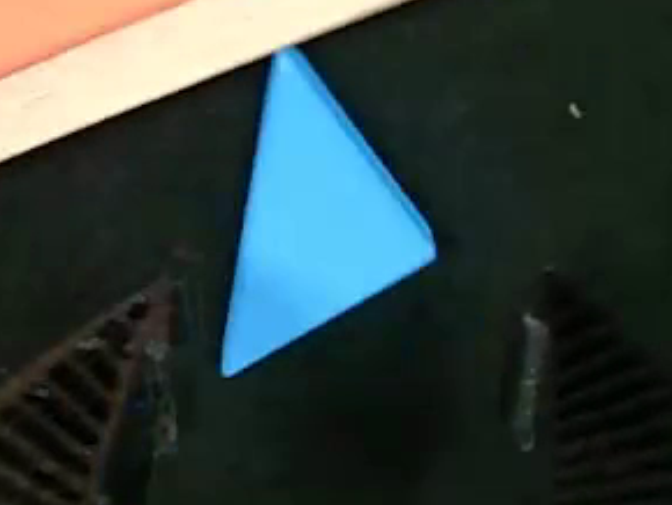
[request] Find the depth of the blue triangle at pixel <311, 214>.
A. 14.0 centimeters B. 6.7 centimeters C. 61.4 centimeters D. 29.3 centimeters
[reply] A. 14.0 centimeters
[request] Depth reading at the surface at <137, 383>?
A. 51.4 centimeters B. 11.2 centimeters C. 110.0 centimeters D. 24.0 centimeters
[reply] B. 11.2 centimeters
[request] What's the z-distance of the surface at <300, 480> from the camera?
A. 16.7 centimeters B. 4.6 centimeters C. 8.8 centimeters D. 2.4 centimeters
[reply] A. 16.7 centimeters
[request] Can you measure the surface at <300, 480> to the blue triangle at pixel <311, 214>?
A. 4.9 centimeters B. 1.3 centimeters C. 2.5 centimeters D. 0.7 centimeters
[reply] A. 4.9 centimeters
[request] Depth to the surface at <559, 455>, please.
A. 102.6 centimeters B. 10.1 centimeters C. 47.3 centimeters D. 21.8 centimeters
[reply] B. 10.1 centimeters
[request] Distance from the surface at <218, 126> to the surface at <487, 142>?
A. 7.8 centimeters B. 3.6 centimeters
[reply] B. 3.6 centimeters
[request] Depth to the surface at <214, 348>, please.
A. 15.3 centimeters B. 27.2 centimeters C. 8.6 centimeters D. 4.9 centimeters
[reply] A. 15.3 centimeters
